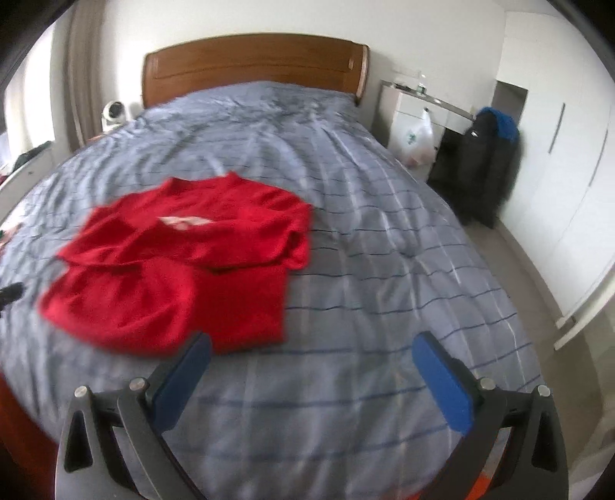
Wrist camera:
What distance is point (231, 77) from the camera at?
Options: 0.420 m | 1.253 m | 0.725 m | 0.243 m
1.253 m

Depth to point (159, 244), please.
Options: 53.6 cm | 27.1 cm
27.1 cm

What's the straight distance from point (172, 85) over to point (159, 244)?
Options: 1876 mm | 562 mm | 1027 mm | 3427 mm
1876 mm

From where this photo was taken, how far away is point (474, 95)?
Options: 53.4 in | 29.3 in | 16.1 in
53.4 in

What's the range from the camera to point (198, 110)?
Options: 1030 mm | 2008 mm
1030 mm

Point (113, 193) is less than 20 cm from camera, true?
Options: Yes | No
No

